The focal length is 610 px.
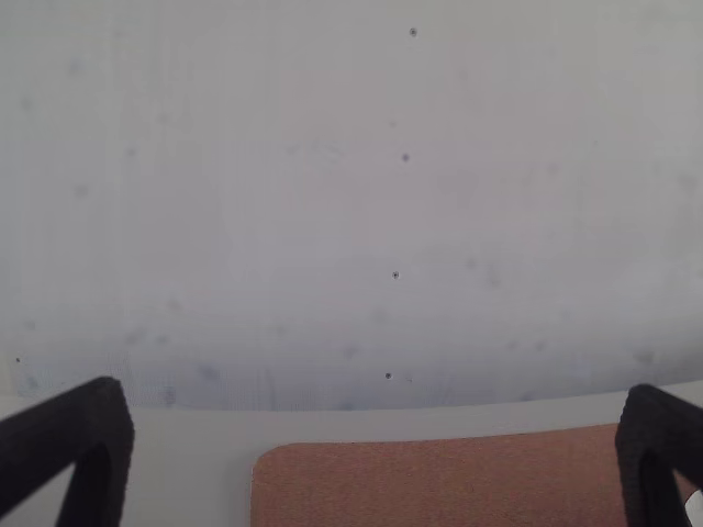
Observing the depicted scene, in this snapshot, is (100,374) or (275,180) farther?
(100,374)

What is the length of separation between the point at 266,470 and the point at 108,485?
364mm

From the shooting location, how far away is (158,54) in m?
0.617

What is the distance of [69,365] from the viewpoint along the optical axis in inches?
30.27

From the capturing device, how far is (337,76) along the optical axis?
659 mm

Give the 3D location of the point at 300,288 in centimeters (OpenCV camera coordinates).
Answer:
(-9.9, 1.8, 76.1)

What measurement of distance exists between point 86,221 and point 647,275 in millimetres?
785

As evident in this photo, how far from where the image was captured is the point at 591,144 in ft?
2.391

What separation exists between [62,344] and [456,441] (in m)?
0.589

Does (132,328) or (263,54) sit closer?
(263,54)

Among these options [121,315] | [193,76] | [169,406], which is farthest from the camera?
[169,406]

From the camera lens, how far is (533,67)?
67.9 centimetres

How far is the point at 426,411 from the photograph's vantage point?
1.692ft

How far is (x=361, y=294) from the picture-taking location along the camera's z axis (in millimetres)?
776

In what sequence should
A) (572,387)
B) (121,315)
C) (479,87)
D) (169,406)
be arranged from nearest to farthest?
(479,87)
(121,315)
(169,406)
(572,387)

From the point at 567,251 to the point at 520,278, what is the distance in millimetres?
76

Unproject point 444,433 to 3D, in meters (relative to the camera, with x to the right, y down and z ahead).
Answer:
(0.054, 0.132, 0.487)

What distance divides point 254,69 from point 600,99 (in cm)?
43.1

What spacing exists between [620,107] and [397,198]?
1.055 ft

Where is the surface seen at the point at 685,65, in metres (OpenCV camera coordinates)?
(0.427, -0.291, 0.690)

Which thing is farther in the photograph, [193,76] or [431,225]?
[431,225]

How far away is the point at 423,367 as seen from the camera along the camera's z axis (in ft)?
2.738

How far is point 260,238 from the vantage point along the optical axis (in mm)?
728
